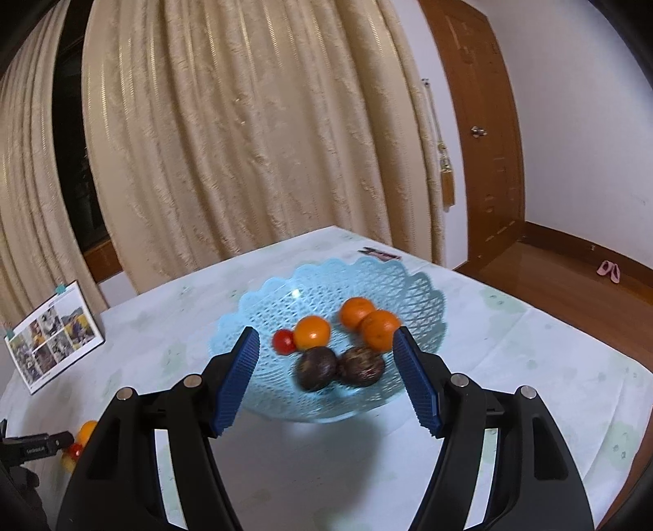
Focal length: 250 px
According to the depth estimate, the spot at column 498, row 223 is 152.3 cm from the camera.
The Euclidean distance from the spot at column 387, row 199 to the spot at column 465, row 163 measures 71.5 cm.
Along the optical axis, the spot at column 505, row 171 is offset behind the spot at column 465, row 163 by 22.5 cm.
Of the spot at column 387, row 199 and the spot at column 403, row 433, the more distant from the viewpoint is the spot at column 387, row 199.
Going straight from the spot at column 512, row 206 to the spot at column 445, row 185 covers 103.5 cm.
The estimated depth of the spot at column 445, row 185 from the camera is 111.3 cm.
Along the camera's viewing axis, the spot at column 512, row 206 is 157.5 cm out.
